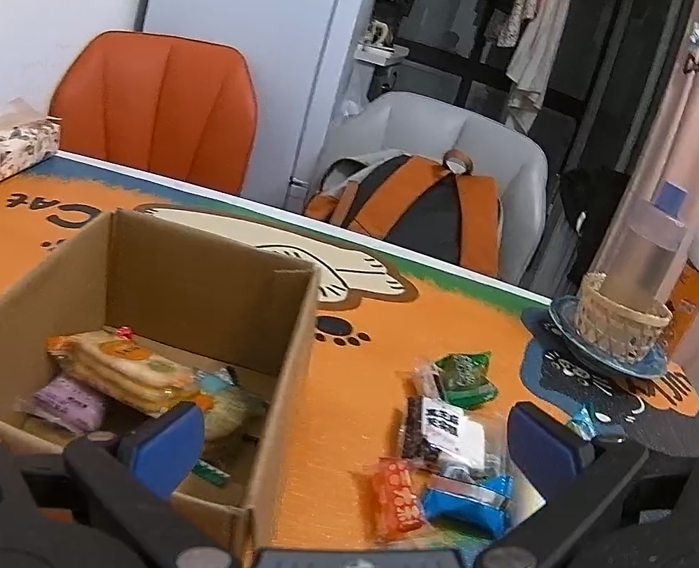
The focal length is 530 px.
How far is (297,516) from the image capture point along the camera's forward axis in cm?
28.5

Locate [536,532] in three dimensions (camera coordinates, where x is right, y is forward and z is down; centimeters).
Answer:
(2.7, 6.5, 3.5)

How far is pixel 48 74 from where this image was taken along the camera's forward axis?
2.971ft

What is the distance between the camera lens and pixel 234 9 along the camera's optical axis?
3.626 feet

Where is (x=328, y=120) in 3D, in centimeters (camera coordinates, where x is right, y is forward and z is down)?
(-5.2, 121.5, -39.2)

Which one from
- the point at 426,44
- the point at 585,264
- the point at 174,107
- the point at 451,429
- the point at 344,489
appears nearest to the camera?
the point at 344,489

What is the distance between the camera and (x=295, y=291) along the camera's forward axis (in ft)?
1.134

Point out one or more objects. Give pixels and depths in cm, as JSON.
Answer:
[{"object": "green packet", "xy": [464, 375], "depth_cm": 41.2}, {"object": "blue packet", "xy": [468, 496], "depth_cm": 29.9}, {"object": "tissue box", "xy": [8, 143], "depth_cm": 54.4}, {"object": "orange packet", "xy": [398, 499], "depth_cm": 29.0}, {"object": "purple packet", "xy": [71, 404], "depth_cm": 26.3}, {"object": "open cardboard box", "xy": [250, 350], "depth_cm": 37.1}]

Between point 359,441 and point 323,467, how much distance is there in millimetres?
40

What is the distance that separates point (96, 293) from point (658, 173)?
1.701 meters

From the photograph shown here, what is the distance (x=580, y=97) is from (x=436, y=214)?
2.732m

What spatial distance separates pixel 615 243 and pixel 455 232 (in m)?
1.041

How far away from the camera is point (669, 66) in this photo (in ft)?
6.742

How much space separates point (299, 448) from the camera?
1.097ft

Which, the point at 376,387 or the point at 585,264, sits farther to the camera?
the point at 585,264

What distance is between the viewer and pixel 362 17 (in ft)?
4.041

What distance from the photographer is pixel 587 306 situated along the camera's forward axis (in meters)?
0.538

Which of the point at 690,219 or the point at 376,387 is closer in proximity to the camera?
the point at 376,387
